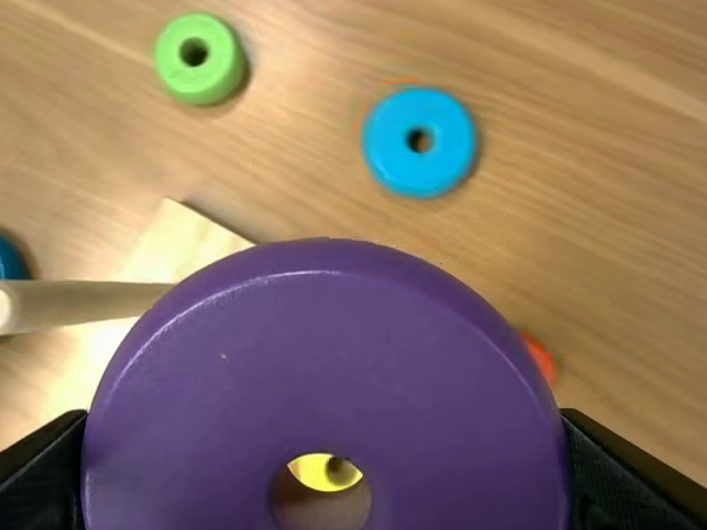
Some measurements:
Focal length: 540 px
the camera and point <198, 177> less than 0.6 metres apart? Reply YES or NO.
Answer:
YES.
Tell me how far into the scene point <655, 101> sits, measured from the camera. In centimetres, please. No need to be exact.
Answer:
Approximately 32 centimetres.
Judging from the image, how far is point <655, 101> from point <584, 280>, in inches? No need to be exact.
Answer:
Approximately 4 inches.
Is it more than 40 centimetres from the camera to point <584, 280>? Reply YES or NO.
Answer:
NO.
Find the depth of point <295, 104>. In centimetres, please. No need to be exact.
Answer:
Approximately 32 centimetres.
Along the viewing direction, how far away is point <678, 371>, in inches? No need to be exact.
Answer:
Approximately 12 inches.
